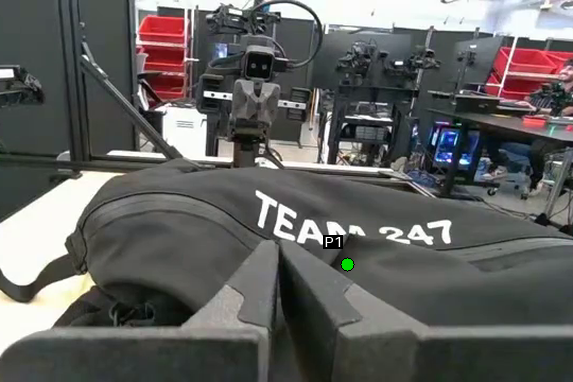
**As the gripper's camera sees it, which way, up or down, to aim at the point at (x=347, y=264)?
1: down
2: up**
1: down

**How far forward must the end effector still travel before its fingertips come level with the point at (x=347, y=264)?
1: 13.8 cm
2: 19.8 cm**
1: 13.8 cm

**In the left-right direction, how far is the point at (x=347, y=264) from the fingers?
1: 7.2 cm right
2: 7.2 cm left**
1: 7.2 cm right

